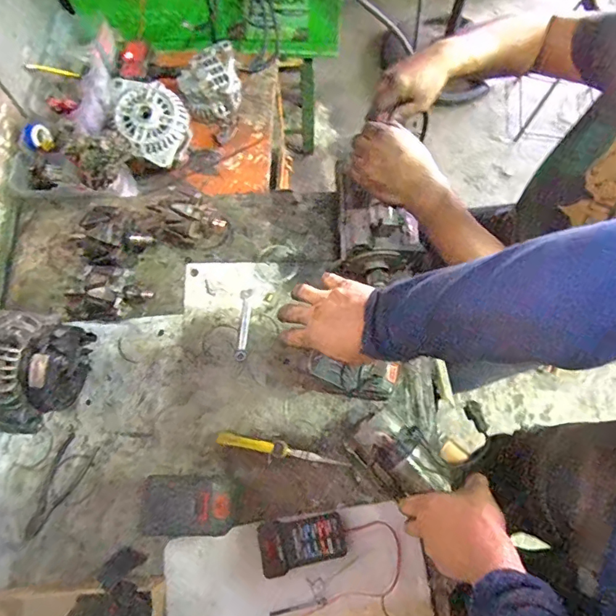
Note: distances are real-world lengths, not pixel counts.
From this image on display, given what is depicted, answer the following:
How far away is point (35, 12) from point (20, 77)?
0.467ft

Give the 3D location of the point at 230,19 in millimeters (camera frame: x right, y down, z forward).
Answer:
(-180, -670, 1089)

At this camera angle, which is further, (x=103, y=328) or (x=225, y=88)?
(x=225, y=88)

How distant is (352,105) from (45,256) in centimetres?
116.9

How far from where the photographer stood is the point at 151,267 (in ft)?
2.71

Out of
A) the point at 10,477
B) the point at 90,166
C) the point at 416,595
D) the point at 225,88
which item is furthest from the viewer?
the point at 225,88

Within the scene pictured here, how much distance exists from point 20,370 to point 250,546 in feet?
1.30

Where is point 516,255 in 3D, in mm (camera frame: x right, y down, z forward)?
(162, -41, 363)

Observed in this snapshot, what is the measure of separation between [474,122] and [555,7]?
2.645 ft

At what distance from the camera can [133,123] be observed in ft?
2.82

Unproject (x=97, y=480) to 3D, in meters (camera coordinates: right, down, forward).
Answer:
(-0.315, 0.257, 0.705)

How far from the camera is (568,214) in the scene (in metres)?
0.76

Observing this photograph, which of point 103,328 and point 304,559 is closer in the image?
point 304,559

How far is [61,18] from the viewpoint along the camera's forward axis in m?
1.01

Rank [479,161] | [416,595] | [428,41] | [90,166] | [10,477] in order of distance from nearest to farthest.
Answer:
[416,595] → [10,477] → [90,166] → [479,161] → [428,41]

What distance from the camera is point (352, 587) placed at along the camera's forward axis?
644 mm

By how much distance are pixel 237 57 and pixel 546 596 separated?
43.11 inches

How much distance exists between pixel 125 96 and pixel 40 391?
55.5cm

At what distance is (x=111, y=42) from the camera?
1041 mm

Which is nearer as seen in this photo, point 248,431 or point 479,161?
point 248,431

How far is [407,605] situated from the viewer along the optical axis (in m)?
0.64

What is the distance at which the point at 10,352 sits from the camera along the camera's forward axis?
24.92 inches

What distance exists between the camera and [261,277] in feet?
2.71
